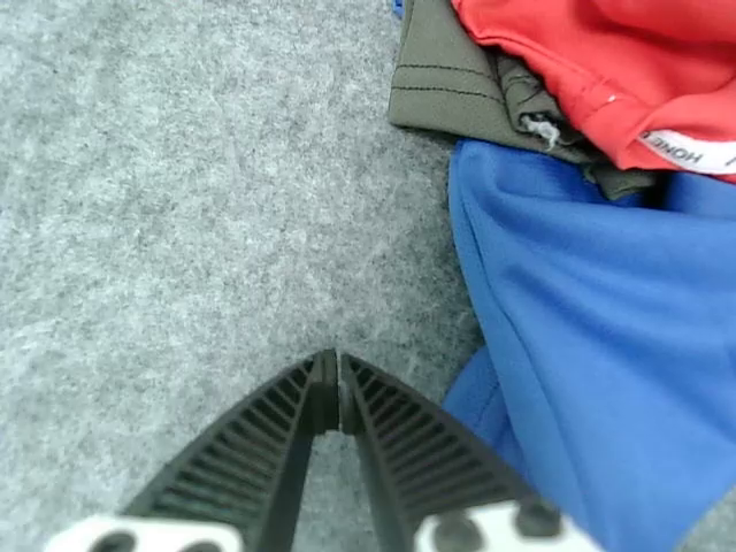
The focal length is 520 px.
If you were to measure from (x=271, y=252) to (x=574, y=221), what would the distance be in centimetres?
8.5

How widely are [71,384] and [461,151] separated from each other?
125mm

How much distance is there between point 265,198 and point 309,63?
51 mm

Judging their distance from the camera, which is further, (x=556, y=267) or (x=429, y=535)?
(x=556, y=267)

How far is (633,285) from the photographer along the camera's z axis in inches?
4.80

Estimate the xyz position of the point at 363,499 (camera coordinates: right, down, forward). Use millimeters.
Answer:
(0, 61, 144)

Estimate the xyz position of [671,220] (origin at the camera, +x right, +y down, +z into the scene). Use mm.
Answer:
(74, -14, 127)

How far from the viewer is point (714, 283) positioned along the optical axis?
4.86 inches

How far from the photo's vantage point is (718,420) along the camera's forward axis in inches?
4.65

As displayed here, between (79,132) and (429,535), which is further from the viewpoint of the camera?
(79,132)

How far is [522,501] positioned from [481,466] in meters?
0.010

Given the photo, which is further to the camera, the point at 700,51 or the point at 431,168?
the point at 431,168

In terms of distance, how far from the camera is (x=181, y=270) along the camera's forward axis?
15.0cm

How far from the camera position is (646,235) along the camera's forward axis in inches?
4.93

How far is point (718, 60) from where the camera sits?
0.439 feet

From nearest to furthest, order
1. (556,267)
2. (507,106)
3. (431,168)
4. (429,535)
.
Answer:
(429,535)
(556,267)
(507,106)
(431,168)

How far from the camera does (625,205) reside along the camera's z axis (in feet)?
0.527

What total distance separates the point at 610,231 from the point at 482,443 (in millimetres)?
63

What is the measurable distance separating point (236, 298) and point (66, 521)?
6.9cm

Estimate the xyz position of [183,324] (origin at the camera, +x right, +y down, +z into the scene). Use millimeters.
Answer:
(-51, 13, 146)

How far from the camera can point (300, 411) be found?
10.7 centimetres

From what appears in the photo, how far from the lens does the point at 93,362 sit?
139 mm

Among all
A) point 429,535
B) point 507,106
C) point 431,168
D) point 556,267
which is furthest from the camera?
point 431,168
